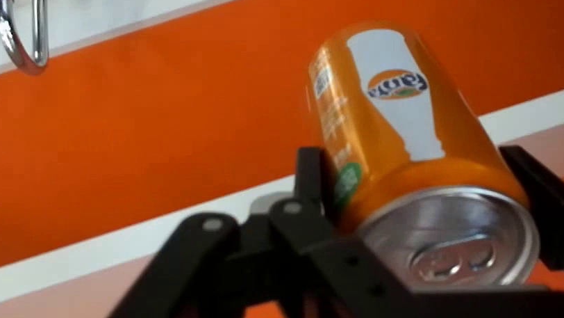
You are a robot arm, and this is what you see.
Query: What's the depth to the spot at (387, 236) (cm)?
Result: Roughly 13.3 centimetres
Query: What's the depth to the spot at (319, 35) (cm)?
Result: Roughly 69.0 centimetres
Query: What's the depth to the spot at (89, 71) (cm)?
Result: Roughly 73.1 centimetres
